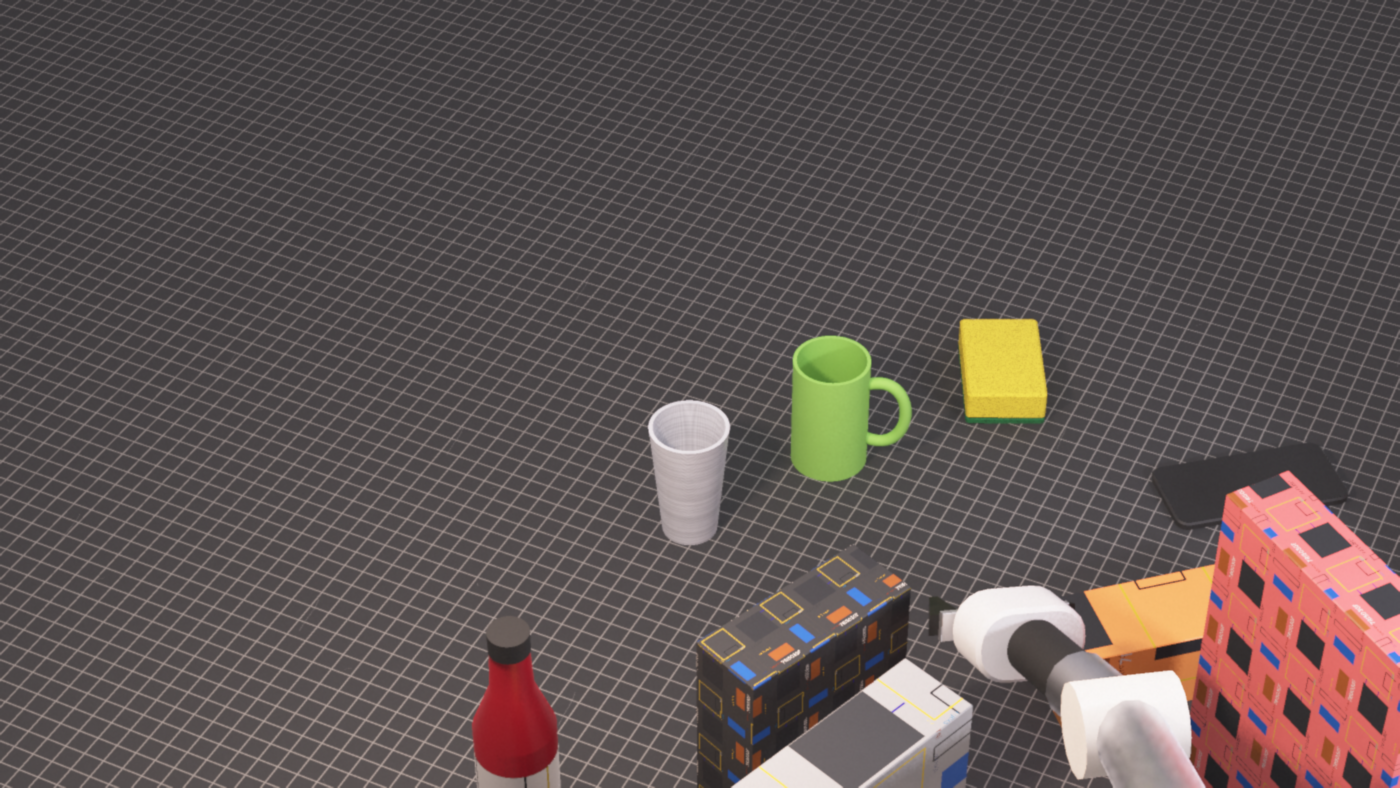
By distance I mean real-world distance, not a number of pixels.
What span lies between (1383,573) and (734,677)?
17.46 inches

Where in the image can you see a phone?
[1220,476]

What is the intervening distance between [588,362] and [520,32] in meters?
0.554

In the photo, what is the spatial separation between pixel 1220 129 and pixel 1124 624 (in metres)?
0.795

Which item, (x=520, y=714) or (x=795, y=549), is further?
(x=795, y=549)

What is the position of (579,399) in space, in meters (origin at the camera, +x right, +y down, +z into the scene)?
(-0.107, 0.005, 2.382)

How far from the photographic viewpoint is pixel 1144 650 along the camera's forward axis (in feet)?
6.720

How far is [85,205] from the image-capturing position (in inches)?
102.61

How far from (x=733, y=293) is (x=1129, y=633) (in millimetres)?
597

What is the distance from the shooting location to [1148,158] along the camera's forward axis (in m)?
2.660

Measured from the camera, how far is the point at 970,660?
188.3cm

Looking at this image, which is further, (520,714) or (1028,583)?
(1028,583)

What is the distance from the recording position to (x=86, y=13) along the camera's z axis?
2.870 meters

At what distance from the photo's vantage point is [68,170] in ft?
8.697

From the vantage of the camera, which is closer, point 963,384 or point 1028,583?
point 1028,583

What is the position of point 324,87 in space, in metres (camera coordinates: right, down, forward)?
(-0.386, -0.315, 2.761)

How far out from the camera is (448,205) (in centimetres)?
260.4

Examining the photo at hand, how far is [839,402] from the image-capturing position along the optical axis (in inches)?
88.27

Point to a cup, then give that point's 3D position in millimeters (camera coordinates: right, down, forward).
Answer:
[689, 468], at (-8, 60, 2173)
